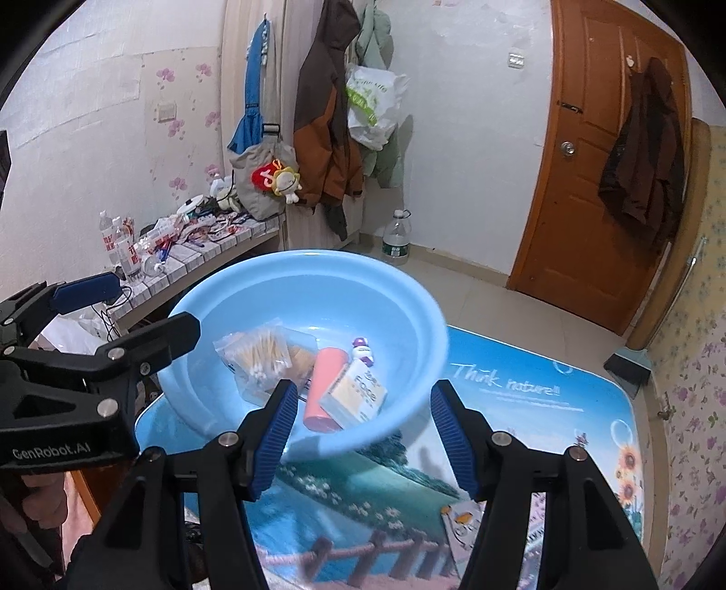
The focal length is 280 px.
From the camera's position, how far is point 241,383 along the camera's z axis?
266 mm

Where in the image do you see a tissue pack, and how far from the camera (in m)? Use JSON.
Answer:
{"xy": [356, 397], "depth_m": 0.228}

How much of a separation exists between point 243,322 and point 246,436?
25.4 cm

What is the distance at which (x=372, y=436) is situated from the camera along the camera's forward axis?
0.146m

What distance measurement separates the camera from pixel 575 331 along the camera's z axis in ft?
4.010

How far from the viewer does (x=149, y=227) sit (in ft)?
2.780

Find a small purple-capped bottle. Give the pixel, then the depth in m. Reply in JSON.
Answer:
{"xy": [362, 350], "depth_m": 0.310}

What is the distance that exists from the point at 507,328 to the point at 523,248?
0.474 m

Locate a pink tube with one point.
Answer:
(324, 385)

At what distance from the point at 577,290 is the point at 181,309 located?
1752mm

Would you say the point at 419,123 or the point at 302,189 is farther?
the point at 419,123

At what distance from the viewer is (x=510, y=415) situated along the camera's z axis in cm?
26.1

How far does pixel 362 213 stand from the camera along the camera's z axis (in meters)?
1.708

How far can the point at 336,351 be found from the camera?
286 mm

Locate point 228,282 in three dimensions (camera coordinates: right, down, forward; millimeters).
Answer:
(-154, -32, 288)

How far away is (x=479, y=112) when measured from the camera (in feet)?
3.451

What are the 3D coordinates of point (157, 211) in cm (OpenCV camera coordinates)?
(-89.8, -43.1, 90.3)

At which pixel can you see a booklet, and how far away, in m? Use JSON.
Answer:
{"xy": [458, 522], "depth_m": 0.170}

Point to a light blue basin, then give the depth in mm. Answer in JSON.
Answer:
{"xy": [408, 294], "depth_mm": 278}

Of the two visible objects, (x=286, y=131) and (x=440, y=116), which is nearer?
(x=286, y=131)

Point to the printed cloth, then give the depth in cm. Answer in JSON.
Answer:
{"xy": [521, 409], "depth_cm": 26.6}

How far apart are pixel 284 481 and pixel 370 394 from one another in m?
0.111

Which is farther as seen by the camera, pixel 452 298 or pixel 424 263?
pixel 424 263
